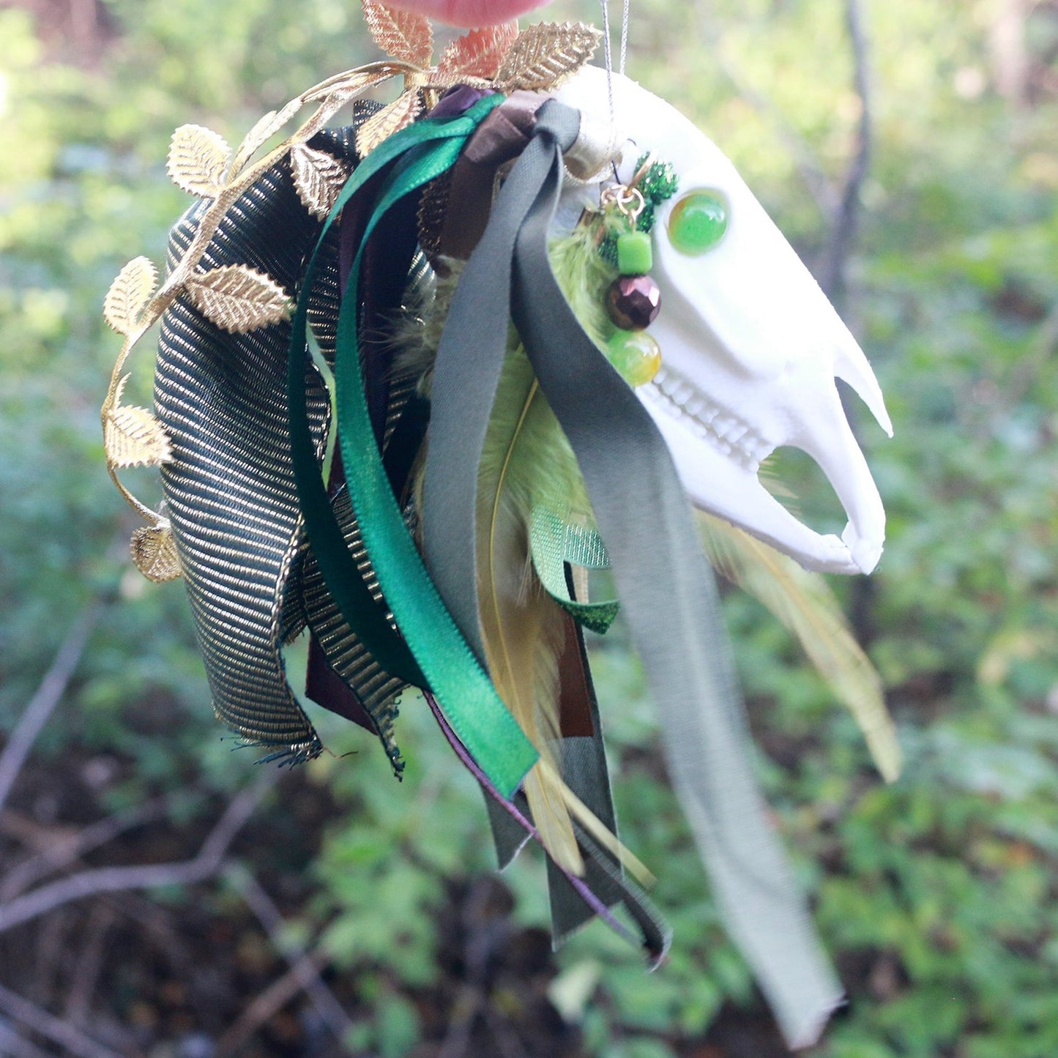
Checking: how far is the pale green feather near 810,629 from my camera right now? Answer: 267mm
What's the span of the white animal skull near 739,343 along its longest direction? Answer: 86mm
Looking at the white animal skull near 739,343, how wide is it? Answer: 32mm
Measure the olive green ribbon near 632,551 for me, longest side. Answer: 120mm
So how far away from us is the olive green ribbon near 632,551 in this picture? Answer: 205mm
